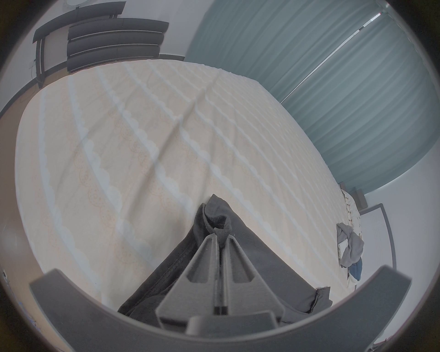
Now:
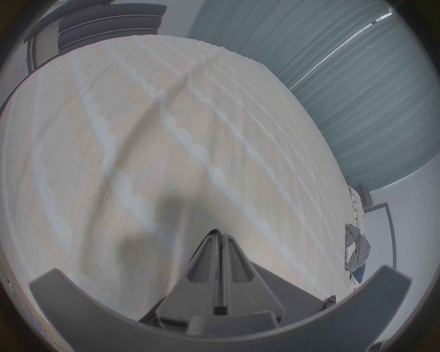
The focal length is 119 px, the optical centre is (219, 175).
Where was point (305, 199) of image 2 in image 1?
[286, 193]
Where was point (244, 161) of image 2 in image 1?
[234, 162]
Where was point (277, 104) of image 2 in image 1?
[265, 119]
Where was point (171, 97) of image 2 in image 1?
[184, 118]
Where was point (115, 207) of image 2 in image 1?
[155, 182]
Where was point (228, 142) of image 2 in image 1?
[223, 149]
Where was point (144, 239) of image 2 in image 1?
[172, 202]
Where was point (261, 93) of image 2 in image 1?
[251, 110]
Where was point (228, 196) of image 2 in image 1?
[223, 182]
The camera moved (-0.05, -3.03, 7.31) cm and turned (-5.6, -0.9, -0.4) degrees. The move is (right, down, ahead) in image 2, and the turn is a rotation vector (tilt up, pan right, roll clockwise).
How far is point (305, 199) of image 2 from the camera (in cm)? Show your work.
Match in image 1: (286, 193)
Lens distortion: too large to triangulate
Depth by eye ≈ 21.3 cm
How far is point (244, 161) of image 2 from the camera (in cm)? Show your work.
Match in image 1: (234, 162)
Lens distortion: small
Corrected for the turn = (234, 162) rotated by (5.6, 0.9, 0.4) degrees = (236, 150)
Disparity in y = 150 - 161 = -11 px
Pixels from centre = 150 - 175 = -25 px
Depth = (focal length · move down - pixels from centre · move ahead) / disparity = (119 · (-3.03) - (-25) · 7.31) / (-11) = (-360.57 - (-182.75)) / (-11) = -177.82 / (-11) = 16.2 cm
